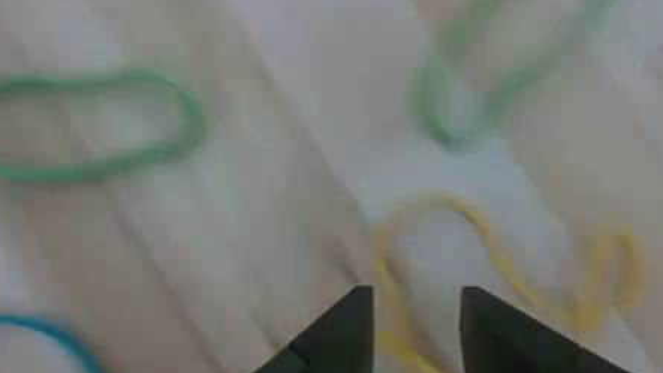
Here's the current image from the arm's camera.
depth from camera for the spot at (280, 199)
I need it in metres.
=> I'd estimate 0.130 metres.
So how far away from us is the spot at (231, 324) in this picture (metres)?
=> About 0.128 metres from the camera.
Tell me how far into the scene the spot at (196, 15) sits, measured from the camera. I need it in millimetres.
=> Estimated at 138 millimetres.
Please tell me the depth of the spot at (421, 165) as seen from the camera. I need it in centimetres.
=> I'd say 12.8 centimetres.
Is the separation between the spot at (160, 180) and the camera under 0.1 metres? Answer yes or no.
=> No.
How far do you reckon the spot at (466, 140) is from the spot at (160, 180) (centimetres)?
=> The distance is about 8.2 centimetres.
